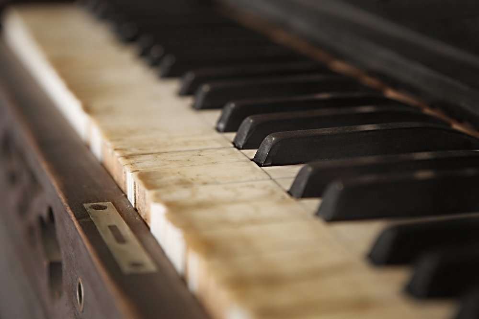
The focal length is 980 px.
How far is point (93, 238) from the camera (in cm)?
32.9
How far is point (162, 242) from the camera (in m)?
0.323
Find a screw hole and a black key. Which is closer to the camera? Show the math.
Screw hole: at (80, 294), depth ≈ 34.1 cm
Black key: at (321, 120), depth ≈ 39.1 cm
Comparison: 34.1 < 39.1
Closer: screw hole
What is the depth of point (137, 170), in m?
0.357
